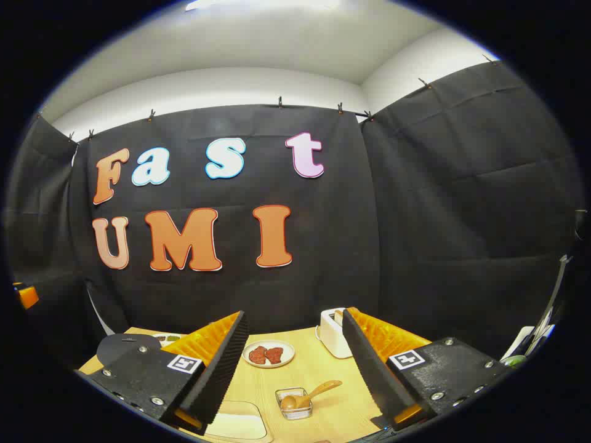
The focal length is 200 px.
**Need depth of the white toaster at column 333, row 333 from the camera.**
54.5 cm

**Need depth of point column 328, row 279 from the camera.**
90.1 cm

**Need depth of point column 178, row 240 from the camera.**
74.8 cm

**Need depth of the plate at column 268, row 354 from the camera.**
57.1 cm

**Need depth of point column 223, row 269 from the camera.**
79.7 cm

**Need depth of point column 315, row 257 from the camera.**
89.6 cm

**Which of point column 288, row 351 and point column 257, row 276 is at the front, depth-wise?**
Point column 288, row 351

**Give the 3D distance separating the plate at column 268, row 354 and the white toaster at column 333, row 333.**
26.4 cm

